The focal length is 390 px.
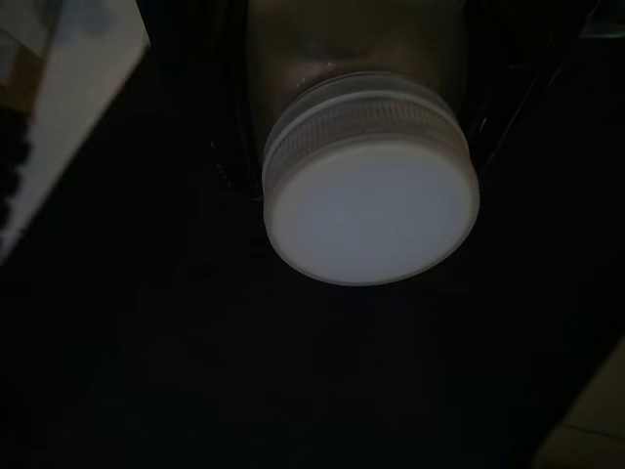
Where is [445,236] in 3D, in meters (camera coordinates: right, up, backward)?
(0.025, 0.001, -0.074)

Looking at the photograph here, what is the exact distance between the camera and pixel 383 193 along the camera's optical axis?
64 mm

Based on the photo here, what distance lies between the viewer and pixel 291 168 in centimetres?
6.3

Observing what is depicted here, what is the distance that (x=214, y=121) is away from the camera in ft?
0.221

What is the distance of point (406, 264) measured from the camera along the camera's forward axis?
0.255ft

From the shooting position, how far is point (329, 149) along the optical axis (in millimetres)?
61

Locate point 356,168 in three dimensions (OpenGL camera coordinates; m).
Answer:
(0.007, 0.011, -0.061)

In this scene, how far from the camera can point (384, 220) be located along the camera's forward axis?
0.069 meters

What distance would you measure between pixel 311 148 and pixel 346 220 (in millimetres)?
14

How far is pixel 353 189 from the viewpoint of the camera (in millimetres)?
63

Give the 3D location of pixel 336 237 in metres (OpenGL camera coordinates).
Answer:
(0.004, 0.000, -0.071)

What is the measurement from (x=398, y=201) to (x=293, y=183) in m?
0.018

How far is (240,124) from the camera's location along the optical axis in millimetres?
70

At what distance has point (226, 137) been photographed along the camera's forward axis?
0.070 meters

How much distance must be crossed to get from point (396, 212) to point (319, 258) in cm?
1.7
